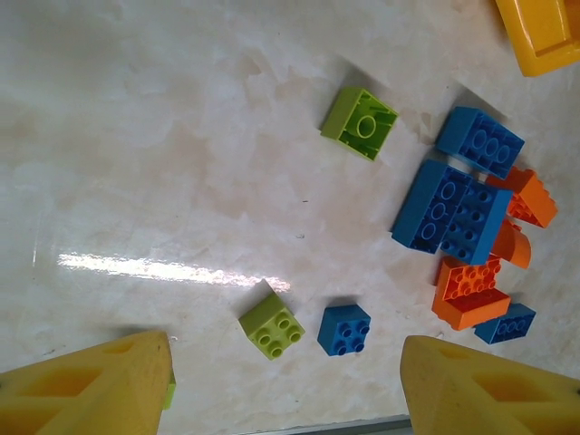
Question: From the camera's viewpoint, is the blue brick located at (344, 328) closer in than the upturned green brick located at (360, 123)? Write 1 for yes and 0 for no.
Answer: 0

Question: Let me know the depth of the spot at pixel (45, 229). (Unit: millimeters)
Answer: 175 mm

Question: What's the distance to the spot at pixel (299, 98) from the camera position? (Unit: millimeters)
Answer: 205 mm

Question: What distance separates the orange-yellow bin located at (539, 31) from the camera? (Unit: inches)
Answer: 8.4 in

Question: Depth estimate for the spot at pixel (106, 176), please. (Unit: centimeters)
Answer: 17.8 cm

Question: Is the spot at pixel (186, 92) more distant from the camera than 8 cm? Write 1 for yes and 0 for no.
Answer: 1

